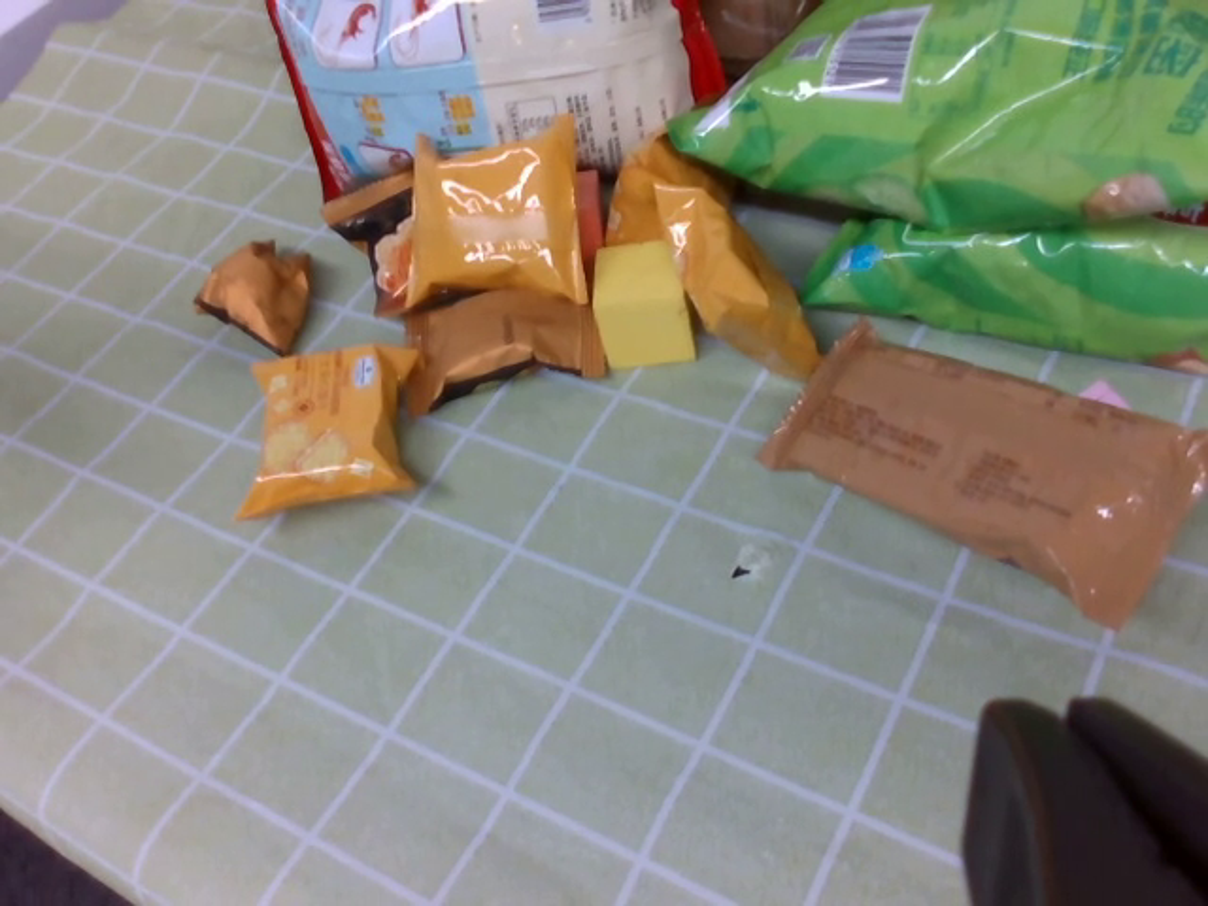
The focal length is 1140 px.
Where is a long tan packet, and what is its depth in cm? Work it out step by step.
Pixel: (993, 463)
Endpoints: (818, 369), (1175, 538)
Size in pixels = √((1175 − 818)² + (538 − 369)²) = 395 px
Real size ≈ 13.2 cm
Depth = focal length × real size / size in pixels = 1140 × 13.2 / 395 = 38.1 cm
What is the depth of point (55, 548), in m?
0.444
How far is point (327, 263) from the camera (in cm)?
51.7
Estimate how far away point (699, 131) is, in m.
0.409
